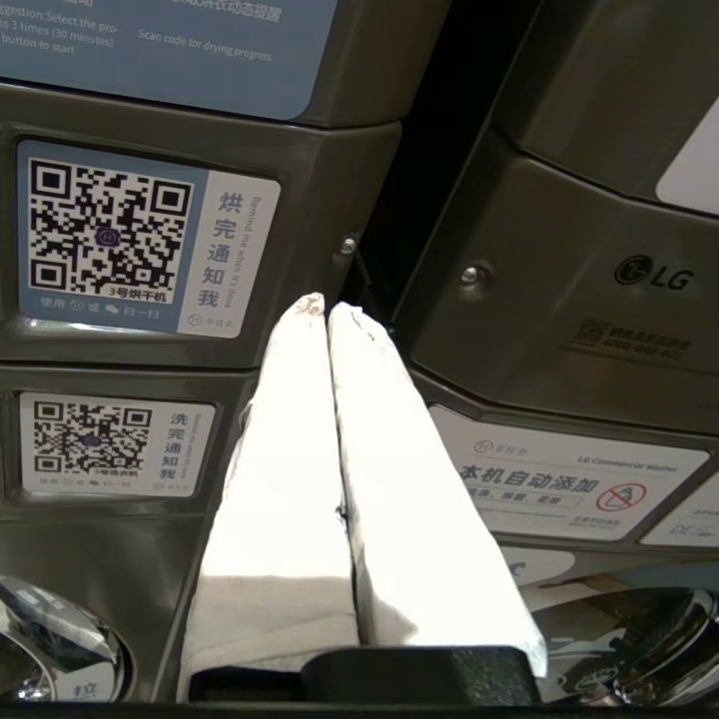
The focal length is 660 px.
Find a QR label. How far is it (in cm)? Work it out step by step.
Position in the image: (108, 445)
Opposite edges: (22, 442), (204, 452)
Apparent size = sqrt((204 - 22)^2 + (452 - 442)^2) = 182 px
Physical size: about 9.9 cm
Depth = focal length * physical size / apparent size = 660 * 9.9 / 182 = 35.9 cm
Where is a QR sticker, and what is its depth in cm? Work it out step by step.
Position in the image: (108, 216)
Opposite edges: (28, 222), (183, 243)
Apparent size = sqrt((183 - 28)^2 + (243 - 222)^2) = 156 px
Physical size: about 6.1 cm
Depth = focal length * physical size / apparent size = 660 * 6.1 / 156 = 25.8 cm
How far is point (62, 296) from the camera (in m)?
0.285
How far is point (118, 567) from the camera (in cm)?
46.1
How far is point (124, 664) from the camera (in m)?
0.590
